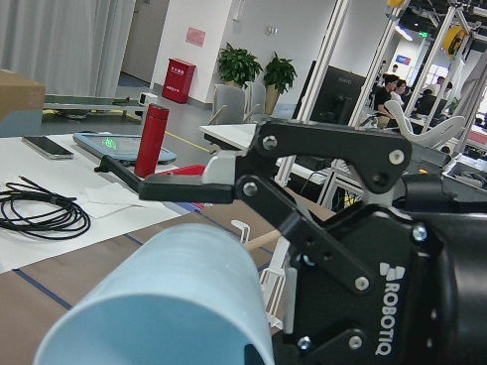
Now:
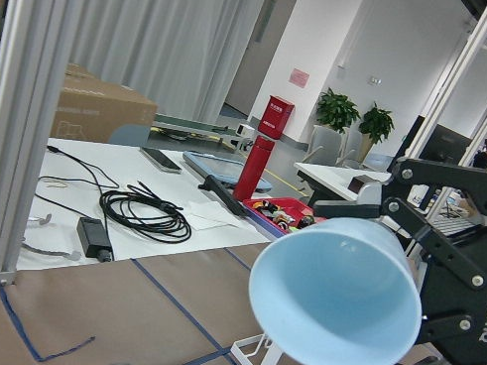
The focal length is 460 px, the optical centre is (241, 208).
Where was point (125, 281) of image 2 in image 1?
[6, 297]
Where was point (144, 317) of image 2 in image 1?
[32, 335]
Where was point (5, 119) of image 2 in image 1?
out of view
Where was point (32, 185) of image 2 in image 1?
out of view
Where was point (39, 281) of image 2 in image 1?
out of view
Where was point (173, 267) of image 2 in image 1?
[65, 268]
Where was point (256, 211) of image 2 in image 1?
hidden
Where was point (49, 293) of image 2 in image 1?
out of view
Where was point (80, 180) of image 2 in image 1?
out of view
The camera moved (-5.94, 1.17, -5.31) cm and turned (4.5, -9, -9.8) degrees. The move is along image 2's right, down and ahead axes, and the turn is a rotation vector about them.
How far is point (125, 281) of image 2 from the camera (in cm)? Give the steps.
Same point in image 1: (6, 297)
Lens distortion: small
Corrected for the turn = (6, 297) rotated by (-4.5, 9, 9.8) degrees = (74, 294)
Shift in x = 74 - 125 = -51 px
Pixels from centre = 74 - 241 = -167 px
Depth = (focal length × move right - pixels from centre × move ahead) / shift = (460 × (-5.94) - (-167) × (-5.31)) / (-51) = (-2732.4 - 886.77) / (-51) = -3619.17 / (-51) = 71.0 cm
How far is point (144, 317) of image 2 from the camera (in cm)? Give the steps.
Same point in image 1: (32, 335)
Lens distortion: small
Corrected for the turn = (32, 335) rotated by (-4.5, 9, 9.8) degrees = (90, 335)
Shift in x = 90 - 144 = -54 px
Pixels from centre = 90 - 241 = -151 px
Depth = (focal length × move right - pixels from centre × move ahead) / shift = (460 × (-5.94) - (-151) × (-5.31)) / (-54) = (-2732.4 - 801.81) / (-54) = -3534.21 / (-54) = 65.4 cm
